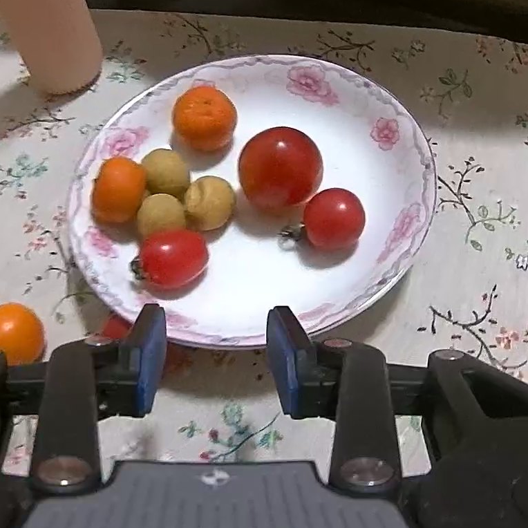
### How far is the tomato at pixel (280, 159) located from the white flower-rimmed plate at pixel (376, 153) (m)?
0.062

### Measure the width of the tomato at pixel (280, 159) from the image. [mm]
40

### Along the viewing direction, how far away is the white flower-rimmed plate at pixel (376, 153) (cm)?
26.4

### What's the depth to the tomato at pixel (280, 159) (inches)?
9.4

